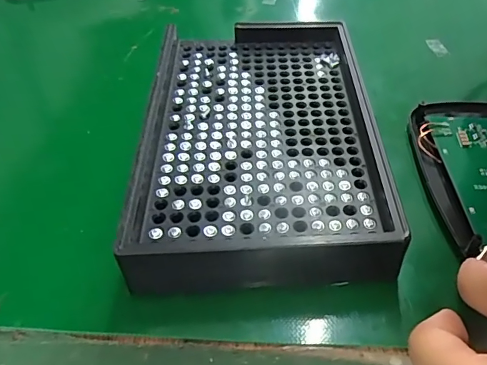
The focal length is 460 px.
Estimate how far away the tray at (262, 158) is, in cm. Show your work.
Edge pixels: (116, 232), (409, 232)
Real size: about 12.3 cm
Apparent size = 409 - 116 = 293 px
Distance from the camera = focal length * real size / apparent size = 460 * 12.3 / 293 = 19.3 cm
